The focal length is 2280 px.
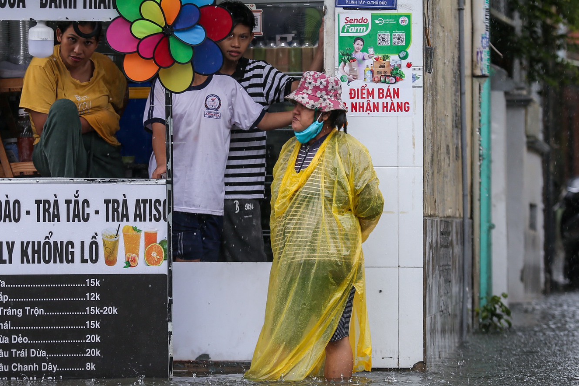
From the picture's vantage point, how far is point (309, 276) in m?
12.3

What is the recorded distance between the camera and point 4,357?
12138 millimetres

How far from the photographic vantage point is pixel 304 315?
40.3ft

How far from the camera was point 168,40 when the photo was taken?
12523 millimetres

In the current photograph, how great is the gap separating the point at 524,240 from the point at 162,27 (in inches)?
584

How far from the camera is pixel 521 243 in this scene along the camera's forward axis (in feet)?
86.2

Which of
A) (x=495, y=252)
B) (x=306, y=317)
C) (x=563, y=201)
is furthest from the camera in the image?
(x=563, y=201)

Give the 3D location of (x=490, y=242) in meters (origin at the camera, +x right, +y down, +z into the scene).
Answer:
(1.97, 0.49, 22.31)

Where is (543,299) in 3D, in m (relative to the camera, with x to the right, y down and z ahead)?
(3.14, 1.31, 28.18)

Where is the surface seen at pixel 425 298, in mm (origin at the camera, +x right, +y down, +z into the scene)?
(811, 626, 13590)

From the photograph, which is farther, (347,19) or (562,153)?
(562,153)

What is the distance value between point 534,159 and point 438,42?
558 inches

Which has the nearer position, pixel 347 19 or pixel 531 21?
pixel 347 19

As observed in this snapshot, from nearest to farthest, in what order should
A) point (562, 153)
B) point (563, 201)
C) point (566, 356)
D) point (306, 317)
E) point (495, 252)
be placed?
point (306, 317) → point (566, 356) → point (495, 252) → point (563, 201) → point (562, 153)

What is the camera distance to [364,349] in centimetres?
1293

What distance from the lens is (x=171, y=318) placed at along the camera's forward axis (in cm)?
1230

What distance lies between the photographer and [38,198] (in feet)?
40.6

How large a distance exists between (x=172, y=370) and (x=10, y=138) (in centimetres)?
245

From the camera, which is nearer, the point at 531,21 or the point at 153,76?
the point at 153,76

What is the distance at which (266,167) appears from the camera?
14829 mm

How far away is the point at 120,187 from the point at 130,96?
8.05 feet

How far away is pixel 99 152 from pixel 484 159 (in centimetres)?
766

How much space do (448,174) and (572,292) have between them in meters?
14.4
